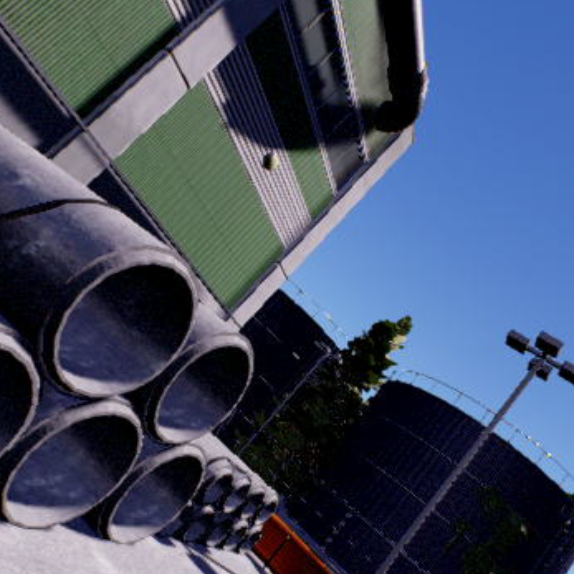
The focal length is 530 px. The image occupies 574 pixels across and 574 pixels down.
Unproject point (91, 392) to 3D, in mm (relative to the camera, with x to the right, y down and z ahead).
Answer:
(-2267, 1286, 6336)

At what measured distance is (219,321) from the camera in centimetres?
814

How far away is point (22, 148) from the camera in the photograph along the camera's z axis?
25.3 ft

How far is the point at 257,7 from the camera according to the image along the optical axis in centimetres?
1341

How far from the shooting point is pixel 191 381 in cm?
927

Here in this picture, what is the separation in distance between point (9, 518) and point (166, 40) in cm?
1004

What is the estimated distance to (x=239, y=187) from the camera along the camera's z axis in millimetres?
15994

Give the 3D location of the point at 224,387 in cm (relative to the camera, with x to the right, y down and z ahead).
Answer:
(-104, 176, 898)

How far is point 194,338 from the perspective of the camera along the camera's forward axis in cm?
752

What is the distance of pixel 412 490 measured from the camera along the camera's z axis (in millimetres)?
30653

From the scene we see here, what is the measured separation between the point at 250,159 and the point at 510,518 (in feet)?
85.8

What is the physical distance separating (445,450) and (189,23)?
27346 mm

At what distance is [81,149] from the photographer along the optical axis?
1192cm

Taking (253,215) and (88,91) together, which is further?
(253,215)

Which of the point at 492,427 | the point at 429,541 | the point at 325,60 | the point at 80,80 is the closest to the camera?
the point at 80,80

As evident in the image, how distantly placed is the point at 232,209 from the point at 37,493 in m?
10.4

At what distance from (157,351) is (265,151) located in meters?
10.1

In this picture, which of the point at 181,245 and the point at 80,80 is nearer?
the point at 80,80

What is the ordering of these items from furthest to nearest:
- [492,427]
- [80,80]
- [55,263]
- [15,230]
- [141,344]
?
[492,427] → [80,80] → [141,344] → [15,230] → [55,263]

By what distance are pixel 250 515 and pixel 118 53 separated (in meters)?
10.7

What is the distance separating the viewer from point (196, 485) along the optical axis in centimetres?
922

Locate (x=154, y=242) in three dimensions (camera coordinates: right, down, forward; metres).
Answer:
(-1.47, -0.46, 6.31)

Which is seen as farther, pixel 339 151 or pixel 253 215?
pixel 339 151
